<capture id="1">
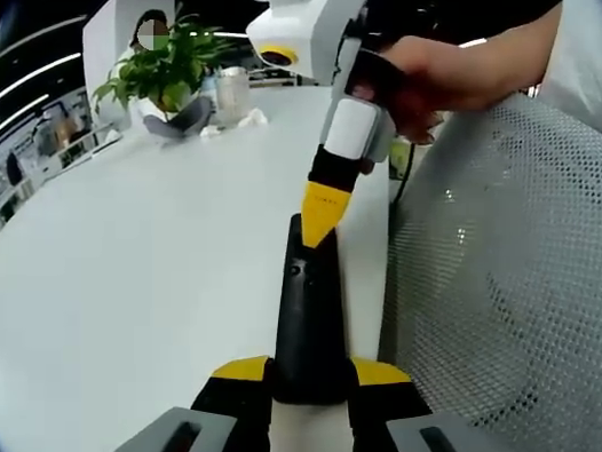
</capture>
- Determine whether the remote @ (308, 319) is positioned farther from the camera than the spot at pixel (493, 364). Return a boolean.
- true
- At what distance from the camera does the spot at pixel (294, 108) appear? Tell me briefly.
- I'd estimate 65.3 centimetres.
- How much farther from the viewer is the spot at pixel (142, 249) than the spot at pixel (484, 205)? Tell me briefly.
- The spot at pixel (142, 249) sits 8.8 centimetres further back.
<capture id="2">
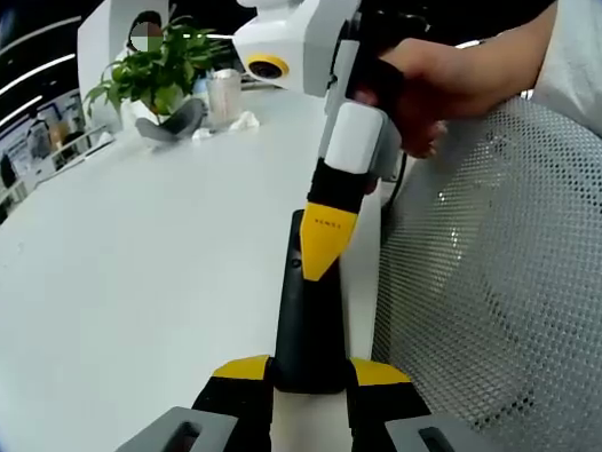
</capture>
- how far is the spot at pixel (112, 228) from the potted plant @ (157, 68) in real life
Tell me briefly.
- It's about 42.5 centimetres.
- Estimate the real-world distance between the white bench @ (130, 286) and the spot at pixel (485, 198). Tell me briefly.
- 27.0 centimetres or so.
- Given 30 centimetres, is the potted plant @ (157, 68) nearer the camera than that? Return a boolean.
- false
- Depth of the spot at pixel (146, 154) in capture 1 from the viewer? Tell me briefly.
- It's 44.4 centimetres away.
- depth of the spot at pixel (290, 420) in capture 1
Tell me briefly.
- 9.4 centimetres.
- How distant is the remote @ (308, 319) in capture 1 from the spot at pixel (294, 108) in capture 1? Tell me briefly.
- 66.0 centimetres or so.
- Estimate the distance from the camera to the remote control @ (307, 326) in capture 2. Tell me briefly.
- The depth is 12.4 centimetres.
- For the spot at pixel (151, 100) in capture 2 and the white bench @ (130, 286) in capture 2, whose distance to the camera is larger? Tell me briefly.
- I think the spot at pixel (151, 100) in capture 2.
